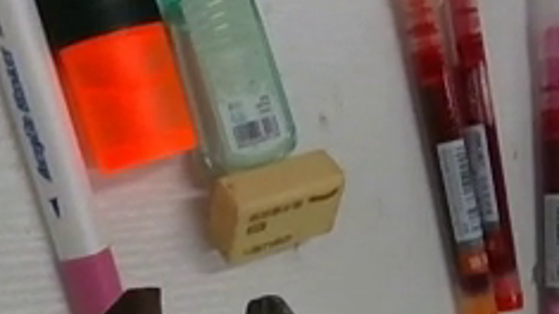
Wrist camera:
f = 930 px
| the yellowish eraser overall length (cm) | 4 |
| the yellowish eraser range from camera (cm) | 23 |
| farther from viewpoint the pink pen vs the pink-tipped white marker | pink pen |
